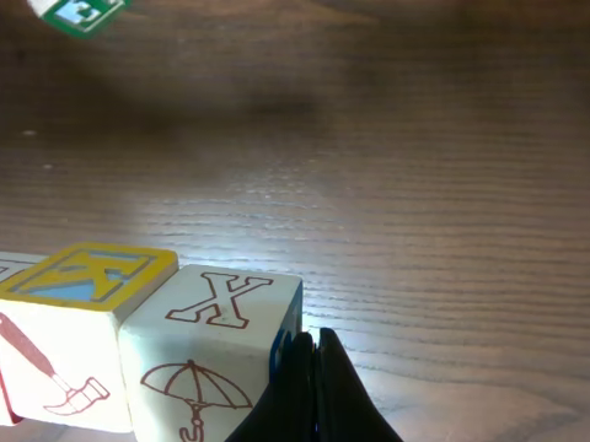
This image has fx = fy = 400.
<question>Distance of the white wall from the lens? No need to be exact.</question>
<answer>Can't see any white wall.</answer>
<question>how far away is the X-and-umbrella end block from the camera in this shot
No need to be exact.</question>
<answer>Approx. 3 inches.</answer>
